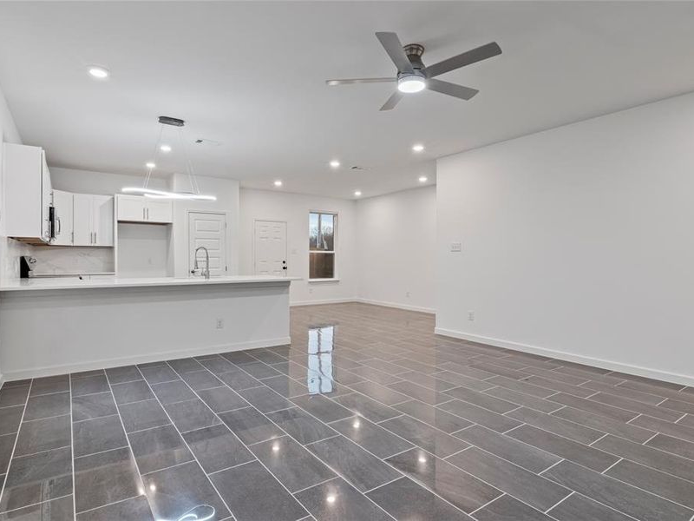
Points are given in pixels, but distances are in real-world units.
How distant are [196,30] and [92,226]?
505cm

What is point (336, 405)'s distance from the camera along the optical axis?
3.04 meters

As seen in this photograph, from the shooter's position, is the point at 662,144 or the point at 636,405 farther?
the point at 662,144

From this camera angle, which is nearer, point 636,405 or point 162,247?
point 636,405

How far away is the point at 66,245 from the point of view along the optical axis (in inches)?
237

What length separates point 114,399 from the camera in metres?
3.06

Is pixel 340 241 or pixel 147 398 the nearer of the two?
pixel 147 398

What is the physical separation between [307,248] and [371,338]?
4.24m

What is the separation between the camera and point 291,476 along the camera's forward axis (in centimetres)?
205

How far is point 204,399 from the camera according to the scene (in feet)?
10.2

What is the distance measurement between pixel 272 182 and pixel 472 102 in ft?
15.9

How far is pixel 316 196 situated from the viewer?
949 centimetres

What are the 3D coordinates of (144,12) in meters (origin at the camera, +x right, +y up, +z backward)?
(-1.27, 1.55, -2.33)

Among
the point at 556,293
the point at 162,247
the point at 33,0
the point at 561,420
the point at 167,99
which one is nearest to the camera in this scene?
the point at 33,0

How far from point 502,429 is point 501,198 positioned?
333 cm

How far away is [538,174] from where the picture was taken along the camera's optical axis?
4.79 meters

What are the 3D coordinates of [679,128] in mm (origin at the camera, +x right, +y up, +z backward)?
(3152, 1248, -3771)

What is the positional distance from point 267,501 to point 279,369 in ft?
7.09

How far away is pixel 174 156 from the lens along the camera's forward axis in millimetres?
5788

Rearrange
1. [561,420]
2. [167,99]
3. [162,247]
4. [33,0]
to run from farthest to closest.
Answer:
[162,247], [167,99], [561,420], [33,0]

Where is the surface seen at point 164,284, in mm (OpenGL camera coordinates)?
(-2029, -265, -4139)

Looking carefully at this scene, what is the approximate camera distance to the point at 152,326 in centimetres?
418

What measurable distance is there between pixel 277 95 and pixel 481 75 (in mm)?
1820
